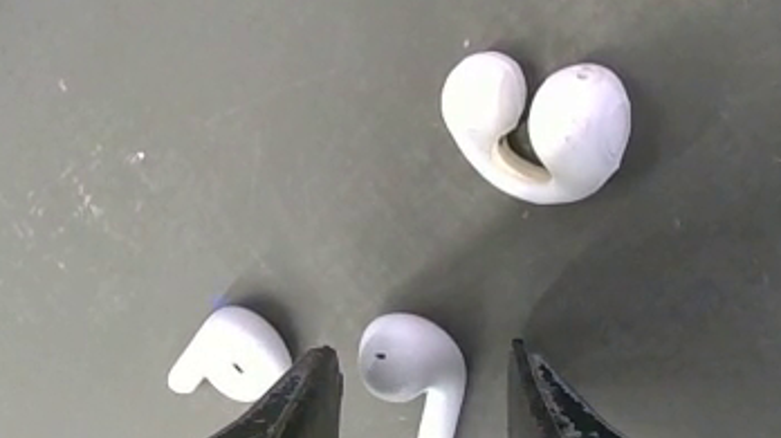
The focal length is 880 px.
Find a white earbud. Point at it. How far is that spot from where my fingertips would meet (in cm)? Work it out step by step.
Where the fingertips would meet: pixel (424, 367), depth ≈ 14.9 cm
White earbud: pixel (577, 126), depth ≈ 12.1 cm
Ahead = object depth - fingertip depth = 12.1 - 14.9 = -2.8 cm
Right of the fingertips ≈ 2.2 cm
Down from the fingertips ≈ -3.7 cm
Straight-line distance = √(ahead² + right² + down²) = √((-2.8)² + 2.2² + (-3.7)²) = 5.1 cm
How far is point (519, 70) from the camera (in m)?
0.130
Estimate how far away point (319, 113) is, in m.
0.151
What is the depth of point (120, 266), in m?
0.181
